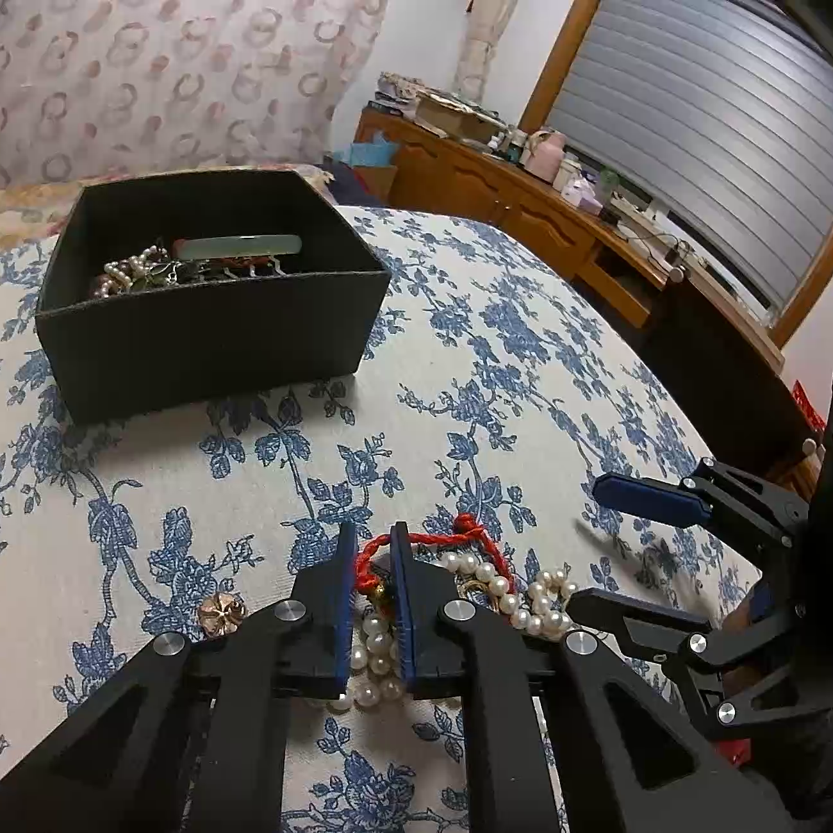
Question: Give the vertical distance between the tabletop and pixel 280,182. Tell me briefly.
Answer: Measured up from the tabletop, pixel 280,182 is at 0.051 m.

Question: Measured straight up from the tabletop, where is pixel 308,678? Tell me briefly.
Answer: Pixel 308,678 is 0.047 m above the tabletop.

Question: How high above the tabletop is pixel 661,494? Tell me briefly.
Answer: Measured up from the tabletop, pixel 661,494 is at 0.041 m.

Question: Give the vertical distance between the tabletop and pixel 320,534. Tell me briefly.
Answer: Relative to the tabletop, the height of pixel 320,534 is 0.000 m.

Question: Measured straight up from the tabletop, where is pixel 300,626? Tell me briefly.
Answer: Relative to the tabletop, the height of pixel 300,626 is 0.043 m.

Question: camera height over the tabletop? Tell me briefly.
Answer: The camera is 0.127 m above the tabletop.

